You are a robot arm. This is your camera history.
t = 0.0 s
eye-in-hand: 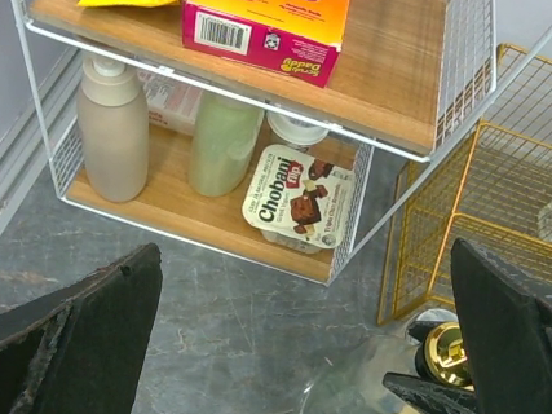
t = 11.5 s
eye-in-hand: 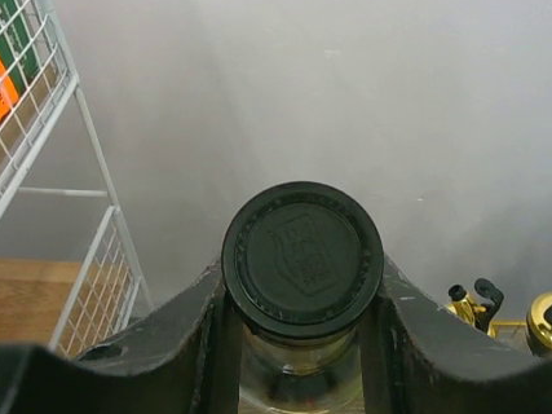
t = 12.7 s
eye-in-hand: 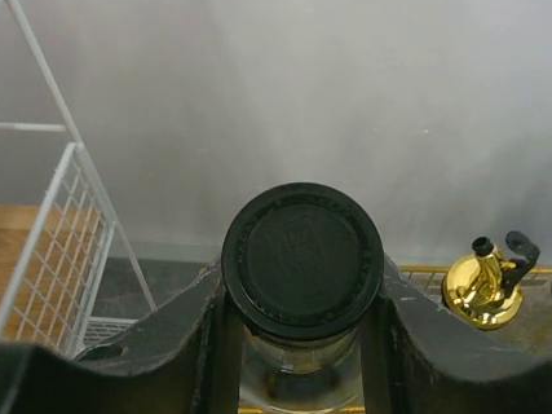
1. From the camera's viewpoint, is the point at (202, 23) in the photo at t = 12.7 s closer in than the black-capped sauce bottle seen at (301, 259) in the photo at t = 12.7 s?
No.
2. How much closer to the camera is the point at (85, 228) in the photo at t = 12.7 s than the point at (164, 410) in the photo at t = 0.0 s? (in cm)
17.3
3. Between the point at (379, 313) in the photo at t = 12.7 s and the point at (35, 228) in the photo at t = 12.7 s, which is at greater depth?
point at (35, 228) in the photo at t = 12.7 s
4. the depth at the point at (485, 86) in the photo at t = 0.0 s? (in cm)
30.8
